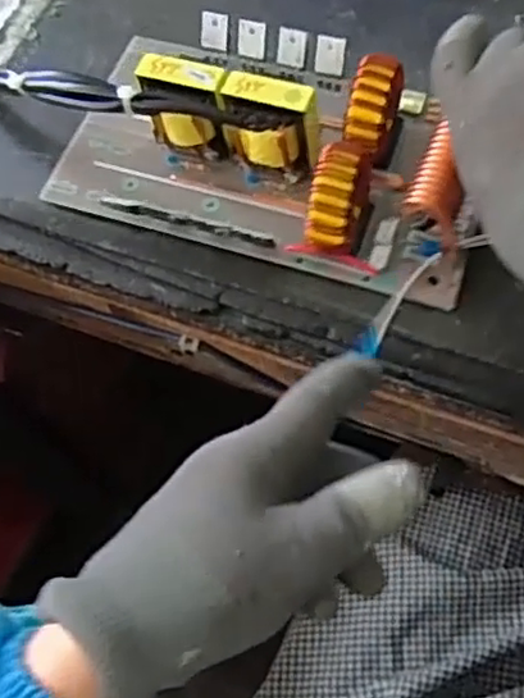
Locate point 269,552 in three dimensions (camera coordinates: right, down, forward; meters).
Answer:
(0.003, 0.068, 0.279)

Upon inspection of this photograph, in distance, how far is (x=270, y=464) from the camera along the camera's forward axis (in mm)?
302

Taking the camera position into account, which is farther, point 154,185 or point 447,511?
point 447,511

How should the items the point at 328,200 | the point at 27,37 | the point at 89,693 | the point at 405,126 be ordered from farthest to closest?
the point at 27,37 > the point at 405,126 > the point at 328,200 > the point at 89,693

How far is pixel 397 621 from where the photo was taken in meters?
0.477

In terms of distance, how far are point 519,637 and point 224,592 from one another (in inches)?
10.35

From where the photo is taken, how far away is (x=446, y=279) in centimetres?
39.1

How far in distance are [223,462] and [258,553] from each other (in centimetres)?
3.7

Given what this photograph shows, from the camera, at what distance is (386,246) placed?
15.61 inches

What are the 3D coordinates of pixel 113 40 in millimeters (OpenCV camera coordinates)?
(-91, -189, 488)

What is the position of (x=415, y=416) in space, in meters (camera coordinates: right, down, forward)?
(0.084, 0.037, 0.441)

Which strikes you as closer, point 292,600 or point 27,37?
point 292,600

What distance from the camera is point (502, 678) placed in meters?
0.472

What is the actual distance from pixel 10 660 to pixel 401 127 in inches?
12.30

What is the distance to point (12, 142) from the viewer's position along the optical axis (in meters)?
0.468

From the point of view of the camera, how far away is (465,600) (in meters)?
0.474

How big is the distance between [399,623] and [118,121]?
12.98 inches

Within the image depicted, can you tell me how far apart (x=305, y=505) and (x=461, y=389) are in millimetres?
129

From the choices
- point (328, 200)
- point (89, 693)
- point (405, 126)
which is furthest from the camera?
point (405, 126)

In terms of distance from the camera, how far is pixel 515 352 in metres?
0.379

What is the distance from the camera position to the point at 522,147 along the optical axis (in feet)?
0.979

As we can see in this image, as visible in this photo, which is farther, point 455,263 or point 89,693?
point 455,263

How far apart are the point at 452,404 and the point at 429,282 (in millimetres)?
60
